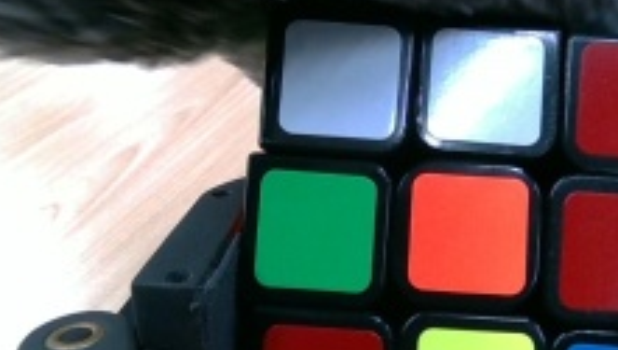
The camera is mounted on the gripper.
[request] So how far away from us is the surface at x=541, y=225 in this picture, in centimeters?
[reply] 8.4 cm
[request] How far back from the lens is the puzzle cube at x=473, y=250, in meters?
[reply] 0.084 m
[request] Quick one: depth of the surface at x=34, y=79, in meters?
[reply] 0.392 m
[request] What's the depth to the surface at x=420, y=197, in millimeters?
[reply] 86 mm
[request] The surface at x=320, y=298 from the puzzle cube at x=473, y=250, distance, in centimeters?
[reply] 2.3 cm
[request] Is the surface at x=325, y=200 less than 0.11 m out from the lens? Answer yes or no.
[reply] yes
